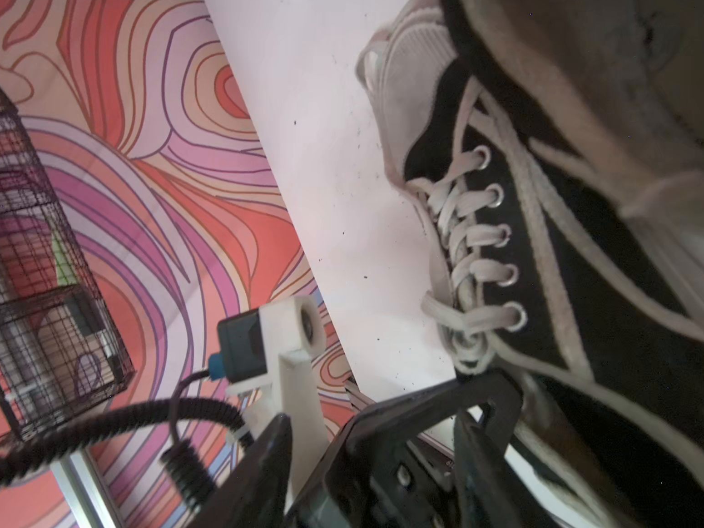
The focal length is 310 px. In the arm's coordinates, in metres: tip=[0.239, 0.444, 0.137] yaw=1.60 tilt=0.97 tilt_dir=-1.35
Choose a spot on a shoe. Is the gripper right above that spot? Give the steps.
Shoe: at (551, 298)
Going straight down, the gripper lands at: (584, 275)
Offset right in the image ~ 0.012 m, after correcting for the viewing angle (in raw pixels, the point is left of the landing spot)
Offset up in the image ~ 0.031 m, after correcting for the viewing angle (in raw pixels, the point is below the landing spot)
Image right, in the arm's axes = (cos(yaw), sin(yaw)) = (cos(1.60), sin(1.60)) = (-0.029, 1.000)
Image up, in the arm's axes = (-sin(yaw), cos(yaw)) = (-1.000, -0.029)
Move = offset right * image right + offset up * image up = 0.012 * (-0.029, 1.000) + 0.031 * (-1.000, -0.029) = (-0.031, 0.011) m
Target = tip + move = (0.239, 0.444) + (-0.031, 0.011) = (0.208, 0.455) m
Distance to move = sqrt((-0.031)**2 + 0.011**2) = 0.033 m
Lined up (within 0.02 m)? 0.033 >= 0.02, so no
